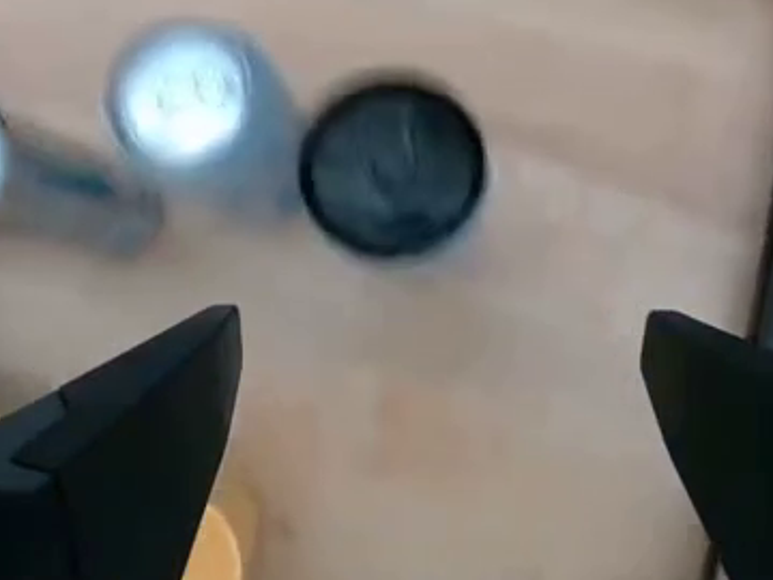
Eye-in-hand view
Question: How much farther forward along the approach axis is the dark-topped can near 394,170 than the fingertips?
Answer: 3.4 in.

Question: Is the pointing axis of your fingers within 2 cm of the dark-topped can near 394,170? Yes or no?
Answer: Yes.

